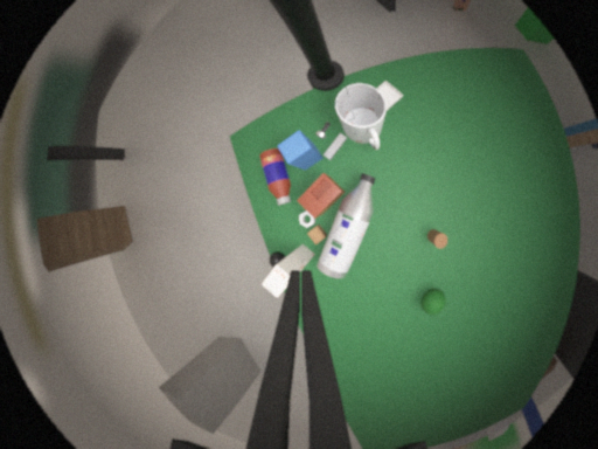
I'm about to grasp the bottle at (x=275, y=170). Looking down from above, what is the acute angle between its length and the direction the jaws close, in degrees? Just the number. 73
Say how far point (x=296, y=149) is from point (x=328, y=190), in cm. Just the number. 9.5
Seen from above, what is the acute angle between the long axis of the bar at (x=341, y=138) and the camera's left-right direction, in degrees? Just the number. 52
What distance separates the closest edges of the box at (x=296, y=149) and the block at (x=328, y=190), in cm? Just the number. 4.3
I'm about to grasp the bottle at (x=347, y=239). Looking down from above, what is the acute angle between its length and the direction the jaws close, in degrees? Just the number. 71
